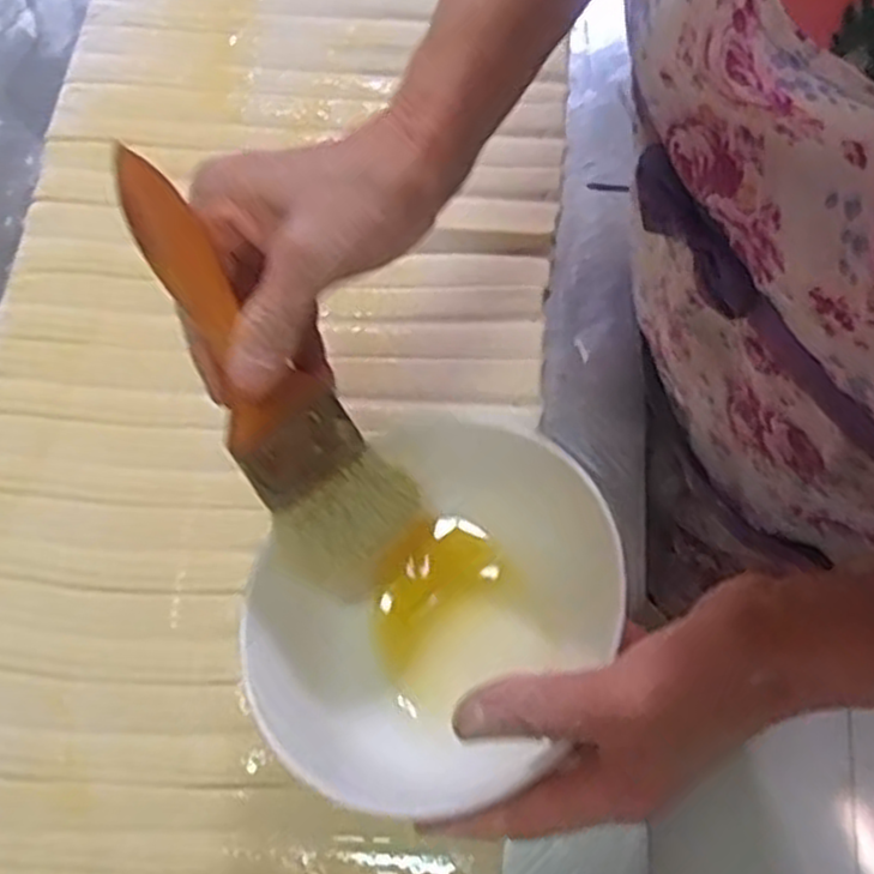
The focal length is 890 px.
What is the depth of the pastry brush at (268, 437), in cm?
34.6
